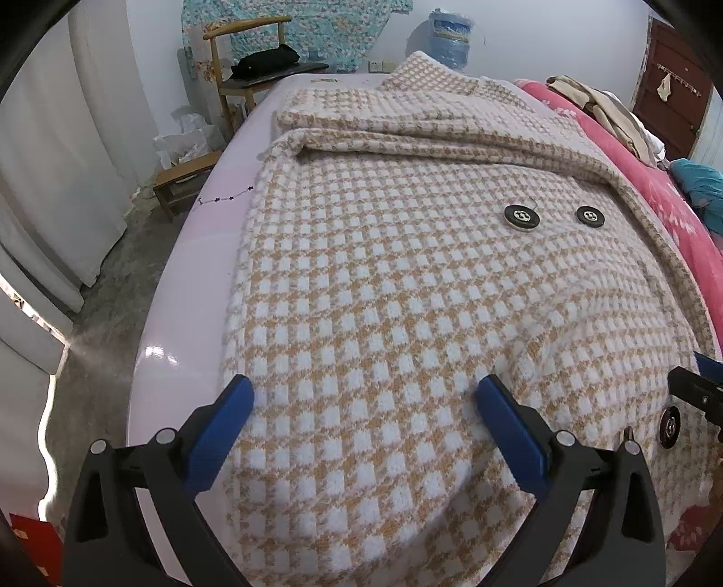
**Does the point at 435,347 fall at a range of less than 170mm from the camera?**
Yep

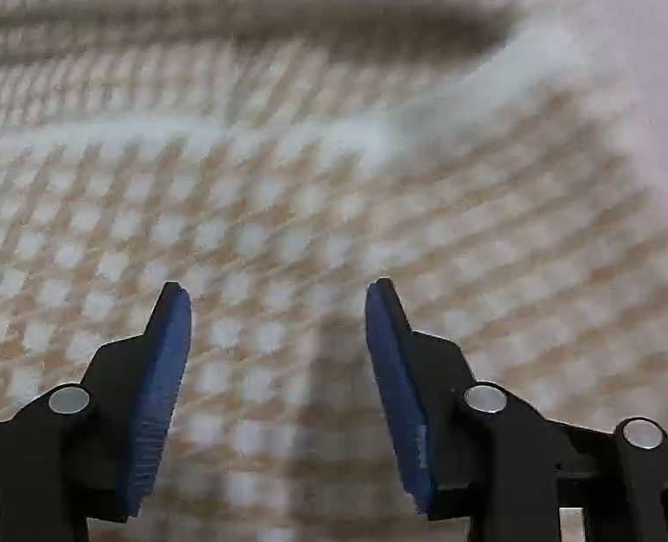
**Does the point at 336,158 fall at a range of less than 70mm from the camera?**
Nope

